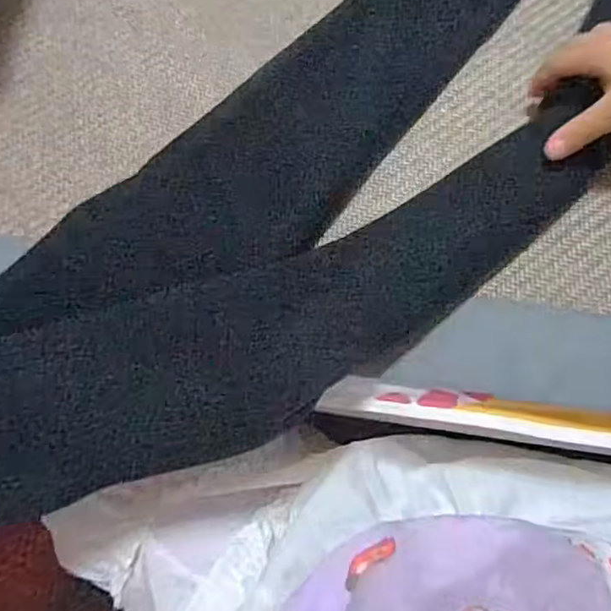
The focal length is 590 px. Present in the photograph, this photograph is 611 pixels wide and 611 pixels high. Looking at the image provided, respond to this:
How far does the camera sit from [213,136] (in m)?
0.405

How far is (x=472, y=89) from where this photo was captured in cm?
40.9

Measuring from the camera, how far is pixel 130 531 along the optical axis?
44.5 centimetres

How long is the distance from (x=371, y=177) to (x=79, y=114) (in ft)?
0.757

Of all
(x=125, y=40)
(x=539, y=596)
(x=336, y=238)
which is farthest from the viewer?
(x=125, y=40)

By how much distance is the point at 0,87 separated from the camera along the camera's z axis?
0.456m

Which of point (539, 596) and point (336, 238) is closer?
point (539, 596)

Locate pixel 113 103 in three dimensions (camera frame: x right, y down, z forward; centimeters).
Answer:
(-14.7, -16.0, 44.2)

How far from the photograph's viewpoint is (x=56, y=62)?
1.494 ft

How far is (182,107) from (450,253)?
230mm

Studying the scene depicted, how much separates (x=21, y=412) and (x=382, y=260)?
24.3 cm

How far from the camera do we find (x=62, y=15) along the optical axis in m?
0.464

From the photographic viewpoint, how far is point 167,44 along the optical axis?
0.451 m

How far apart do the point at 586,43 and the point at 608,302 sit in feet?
0.530

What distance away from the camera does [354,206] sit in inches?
15.60

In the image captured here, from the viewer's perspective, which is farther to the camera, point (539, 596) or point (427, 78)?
point (427, 78)

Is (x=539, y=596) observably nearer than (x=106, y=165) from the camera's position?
Yes

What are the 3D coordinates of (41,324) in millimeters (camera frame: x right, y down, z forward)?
(-164, 5, 390)

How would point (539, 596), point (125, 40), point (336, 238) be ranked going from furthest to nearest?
point (125, 40)
point (336, 238)
point (539, 596)

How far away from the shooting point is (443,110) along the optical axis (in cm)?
40.8

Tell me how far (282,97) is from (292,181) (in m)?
0.066

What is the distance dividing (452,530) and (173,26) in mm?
424

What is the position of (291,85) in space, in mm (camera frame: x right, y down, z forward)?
(-10, -166, 413)
